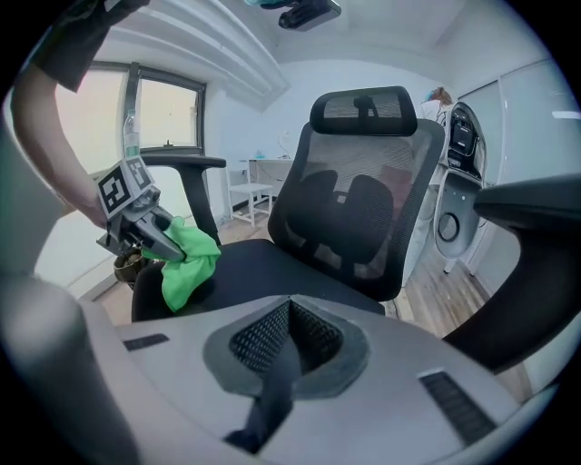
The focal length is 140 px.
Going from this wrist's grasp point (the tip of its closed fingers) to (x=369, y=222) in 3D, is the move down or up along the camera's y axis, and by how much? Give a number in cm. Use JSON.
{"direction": "up", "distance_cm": 7.0}

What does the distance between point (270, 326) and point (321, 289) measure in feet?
0.938

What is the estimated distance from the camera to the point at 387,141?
0.332 metres

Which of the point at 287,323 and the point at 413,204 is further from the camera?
the point at 413,204

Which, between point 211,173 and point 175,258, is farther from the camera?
point 211,173

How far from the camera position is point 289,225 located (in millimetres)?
513

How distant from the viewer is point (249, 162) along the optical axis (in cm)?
188.8

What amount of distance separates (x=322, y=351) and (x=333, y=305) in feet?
0.102

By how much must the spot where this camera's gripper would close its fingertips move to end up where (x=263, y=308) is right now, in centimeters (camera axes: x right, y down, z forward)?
(-1.1, 0.0, -2.5)

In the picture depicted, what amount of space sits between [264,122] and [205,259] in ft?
9.297

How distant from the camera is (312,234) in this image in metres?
0.458

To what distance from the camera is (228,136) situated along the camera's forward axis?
5.300ft

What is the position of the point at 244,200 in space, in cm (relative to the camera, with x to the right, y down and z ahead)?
(-80.3, -49.6, 231.0)

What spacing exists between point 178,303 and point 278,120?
9.202 feet

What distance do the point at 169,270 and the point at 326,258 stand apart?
418mm

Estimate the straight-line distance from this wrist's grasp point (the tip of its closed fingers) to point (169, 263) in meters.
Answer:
0.213

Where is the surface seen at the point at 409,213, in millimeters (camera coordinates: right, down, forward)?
(293, -36, 271)

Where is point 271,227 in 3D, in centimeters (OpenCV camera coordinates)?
(-7.7, -0.4, 56.5)

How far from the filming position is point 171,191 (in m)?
1.292

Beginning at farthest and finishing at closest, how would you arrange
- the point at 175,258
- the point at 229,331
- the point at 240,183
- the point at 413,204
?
the point at 240,183 → the point at 413,204 → the point at 175,258 → the point at 229,331

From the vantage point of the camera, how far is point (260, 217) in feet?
6.251

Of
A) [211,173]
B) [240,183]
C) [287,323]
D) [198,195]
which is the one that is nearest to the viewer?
[287,323]

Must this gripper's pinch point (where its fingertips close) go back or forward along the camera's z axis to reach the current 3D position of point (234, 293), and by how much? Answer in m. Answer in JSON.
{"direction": "forward", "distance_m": 0.180}

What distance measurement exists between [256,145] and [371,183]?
8.079 feet

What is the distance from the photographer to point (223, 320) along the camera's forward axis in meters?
0.063

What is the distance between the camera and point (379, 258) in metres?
0.316

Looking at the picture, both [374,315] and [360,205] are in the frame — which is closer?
[374,315]
